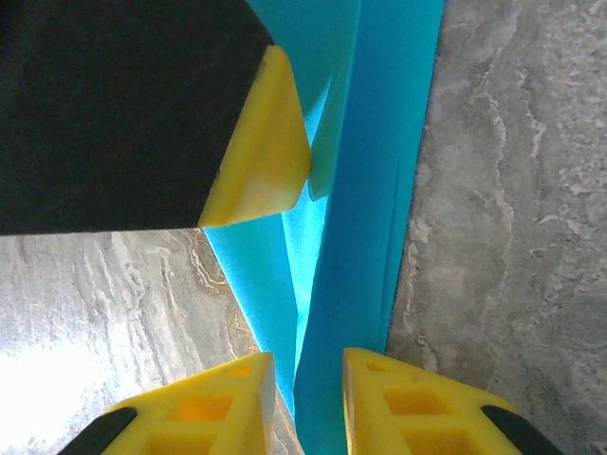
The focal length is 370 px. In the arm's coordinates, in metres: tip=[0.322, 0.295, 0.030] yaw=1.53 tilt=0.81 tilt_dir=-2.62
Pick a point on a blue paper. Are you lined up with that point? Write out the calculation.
Blue paper: pixel (310, 270)
Going straight down, the gripper lands at: (325, 363)
Gap right in the picture: about -0.003 m
Gap up in the picture: about 0.026 m
Picture right, in the arm's axes = (cos(yaw), sin(yaw)) = (cos(1.53), sin(1.53)) = (0.041, 0.999)
Picture up, in the arm's axes = (-sin(yaw), cos(yaw)) = (-0.999, 0.041)
Move = gap right * picture right + gap up * picture up = -0.003 * (0.041, 0.999) + 0.026 * (-0.999, 0.041) = (-0.026, -0.002) m
New position = tip + move = (0.322, 0.295) + (-0.026, -0.002) = (0.296, 0.293) m
Distance to move = sqrt((-0.026)^2 + (-0.002)^2) = 0.026 m
Lined up (within 0.02 m)? 0.026 >= 0.02, so no
